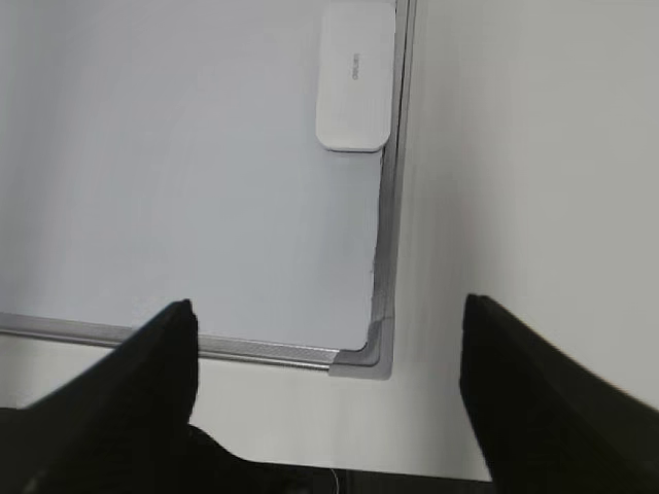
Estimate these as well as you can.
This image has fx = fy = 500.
Along the viewing direction, how far away is the spot at (623,128)? Answer: 41.8 centimetres
What depth does the camera see the spot at (54,114) at? Answer: 45.9 centimetres
What is the true 3D distance from the spot at (384,204) to the spot at (114,48)? Answer: 28.7 centimetres
